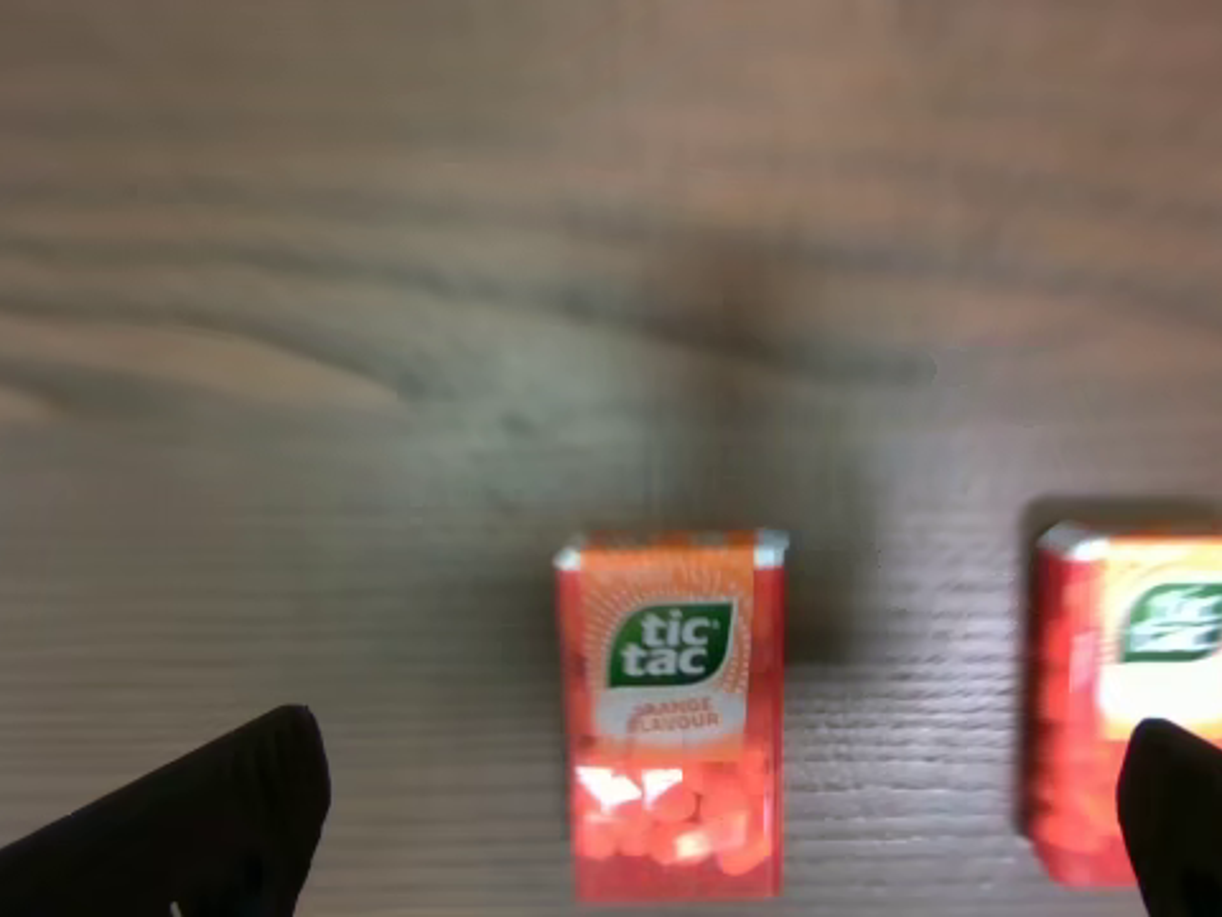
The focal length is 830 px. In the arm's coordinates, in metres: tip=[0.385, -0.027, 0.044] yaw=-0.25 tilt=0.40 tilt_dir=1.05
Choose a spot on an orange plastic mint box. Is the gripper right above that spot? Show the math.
Orange plastic mint box: at (675, 597)
Spot straight below the gripper: (694, 652)
Gap right in the picture ≈ -0.003 m
Gap up in the picture ≈ 0.009 m
Picture right, in the arm's axes = (cos(yaw), sin(yaw)) = (cos(-0.25), sin(-0.25)) = (0.969, -0.247)
Picture up, in the arm's axes = (-sin(yaw), cos(yaw)) = (0.247, 0.969)
Move = gap right × picture right + gap up × picture up = -0.003 × (0.969, -0.247) + 0.009 × (0.247, 0.969) = (-0.001, 0.009) m
New position = tip + move = (0.385, -0.027) + (-0.001, 0.009) = (0.384, -0.018) m
Distance to move = √((-0.001)² + 0.009²) = 0.009 m
Lined up (within 0.02 m)? 0.009 < 0.02, so yes
